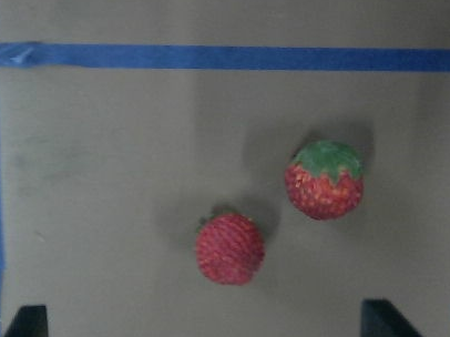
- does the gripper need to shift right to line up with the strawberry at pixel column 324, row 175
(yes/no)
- yes
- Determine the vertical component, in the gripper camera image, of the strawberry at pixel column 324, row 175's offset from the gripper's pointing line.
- 3.4 centimeters up
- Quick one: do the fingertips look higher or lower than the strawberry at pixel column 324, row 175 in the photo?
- lower
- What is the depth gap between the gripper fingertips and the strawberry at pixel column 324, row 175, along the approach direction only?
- 5.0 centimeters
